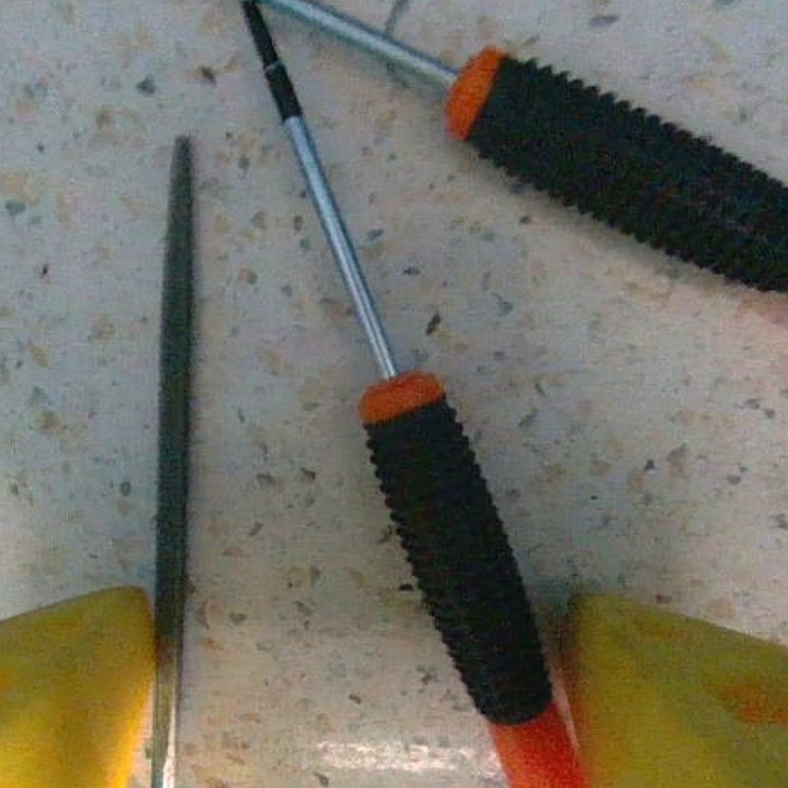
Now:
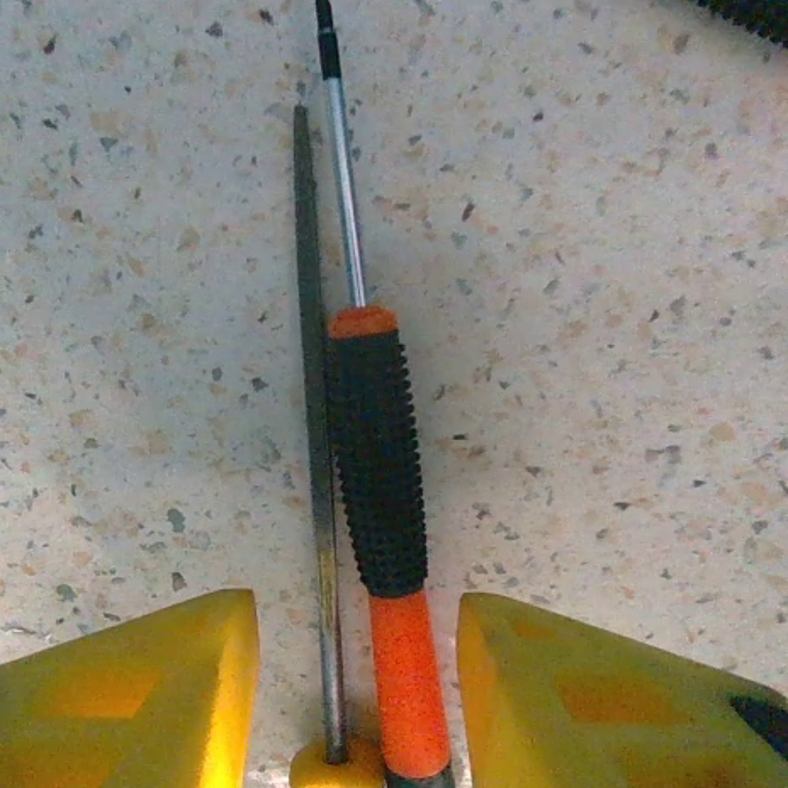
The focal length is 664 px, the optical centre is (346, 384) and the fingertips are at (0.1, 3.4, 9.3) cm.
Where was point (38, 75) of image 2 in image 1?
out of view
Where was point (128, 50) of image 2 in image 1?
[43, 101]
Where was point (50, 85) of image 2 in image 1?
out of view
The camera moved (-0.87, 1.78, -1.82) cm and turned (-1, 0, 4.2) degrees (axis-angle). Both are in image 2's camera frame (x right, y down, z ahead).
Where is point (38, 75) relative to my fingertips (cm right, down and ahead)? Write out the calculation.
In image 1: out of view, so can't triangulate
Depth: about 11.1 cm
Right of the camera = (x - centre x) * depth / focal length = (38 - 346) * 11.1 / 664 = -5.1 cm
Down from the camera = (y - centre y) * depth / focal length = (75 - 384) * 11.1 / 664 = -5.2 cm
From the fingertips = (right, down, depth) - fingertips = (-5.1, -5.2, 11.1) - (0.1, 3.4, 9.3) = (-5.2, -8.6, 1.8) cm
Between the fingers? no
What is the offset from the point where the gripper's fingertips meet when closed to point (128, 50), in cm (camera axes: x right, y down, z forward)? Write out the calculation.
In image 1: (43, 101)
Lens distortion: small
Corrected for the turn = (43, 101) rotated by (1, 0, -4.2) degrees = (20, 110)
Shift in x = 20 - 128 = -108 px
Pixels from centre = 20 - 346 = -326 px
Depth = (focal length * move right - pixels from centre * move ahead) / shift = (664 * (-0.87) - (-326) * (-1.82)) / (-108) = (-577.68 - 593.32) / (-108) = -1171 / (-108) = 10.8 cm
Right of the camera = (x - centre x) * depth / focal length = (128 - 346) * 10.8 / 664 = -3.5 cm
Down from the camera = (y - centre y) * depth / focal length = (50 - 384) * 10.8 / 664 = -5.4 cm
From the fingertips = (right, down, depth) - fingertips = (-3.5, -5.4, 10.8) - (0.1, 3.4, 9.3) = (-3.6, -8.8, 1.5) cm
Between the fingers? no
